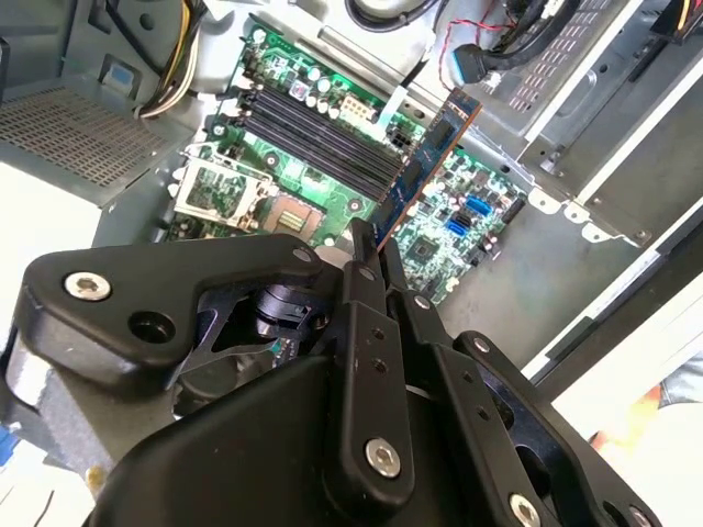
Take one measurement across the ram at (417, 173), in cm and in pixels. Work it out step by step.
True span ~ 5.4 cm
Edge pixels: (377, 233), (468, 97)
Span in pixels = sqrt((468 - 377)**2 + (233 - 97)**2) = 164 px
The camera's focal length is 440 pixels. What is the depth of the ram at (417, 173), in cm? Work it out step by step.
Depth = focal length * true span / span in pixels = 440 * 5.4 / 164 = 14.5 cm
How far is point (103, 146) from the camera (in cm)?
24.8
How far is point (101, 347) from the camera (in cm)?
6.3
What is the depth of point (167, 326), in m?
0.072
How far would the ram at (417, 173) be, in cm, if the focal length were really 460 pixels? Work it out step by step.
Depth = focal length * true span / span in pixels = 460 * 5.4 / 164 = 15.1 cm
